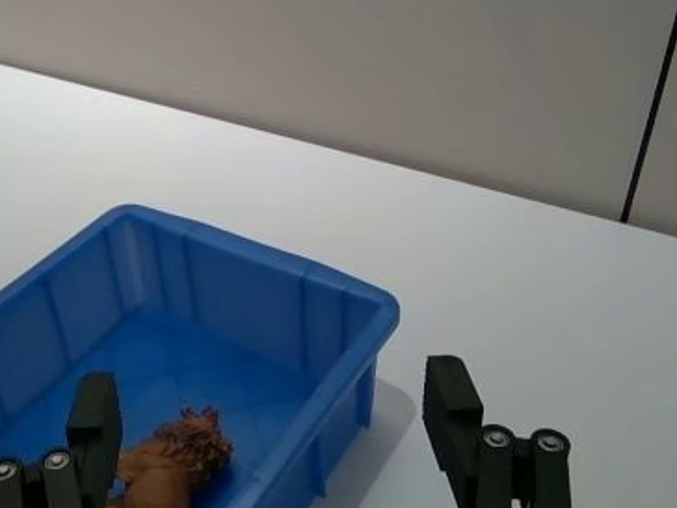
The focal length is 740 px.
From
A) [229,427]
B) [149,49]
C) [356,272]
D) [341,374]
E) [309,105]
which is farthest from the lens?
[149,49]

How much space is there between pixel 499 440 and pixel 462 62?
41.0cm

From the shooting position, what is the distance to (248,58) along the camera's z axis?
60.8 centimetres

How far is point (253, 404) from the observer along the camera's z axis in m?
0.391

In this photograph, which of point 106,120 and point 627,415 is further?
point 106,120

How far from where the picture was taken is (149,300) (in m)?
0.441

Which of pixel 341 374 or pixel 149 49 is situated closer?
pixel 341 374

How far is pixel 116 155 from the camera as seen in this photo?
598 millimetres

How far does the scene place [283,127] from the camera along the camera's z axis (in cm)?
62.8

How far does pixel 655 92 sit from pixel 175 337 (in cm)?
33.5

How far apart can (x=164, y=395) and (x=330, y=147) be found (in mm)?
292

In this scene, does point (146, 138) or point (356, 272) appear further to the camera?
point (146, 138)

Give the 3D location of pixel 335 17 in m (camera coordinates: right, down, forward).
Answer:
(-0.002, -0.180, 0.551)

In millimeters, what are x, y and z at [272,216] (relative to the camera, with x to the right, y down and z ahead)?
(-49, -28, 534)

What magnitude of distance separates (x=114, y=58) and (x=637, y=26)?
1.478 ft

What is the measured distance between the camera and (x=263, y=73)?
0.609 meters

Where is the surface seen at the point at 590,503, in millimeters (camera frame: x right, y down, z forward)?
(113, 113, 357)

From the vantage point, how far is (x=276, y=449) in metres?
0.287

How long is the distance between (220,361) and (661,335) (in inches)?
9.90

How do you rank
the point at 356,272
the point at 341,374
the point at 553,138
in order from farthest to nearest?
the point at 553,138, the point at 356,272, the point at 341,374

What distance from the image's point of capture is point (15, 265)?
1.600ft

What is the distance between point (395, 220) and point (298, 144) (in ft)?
0.420

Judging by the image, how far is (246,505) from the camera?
26.6cm
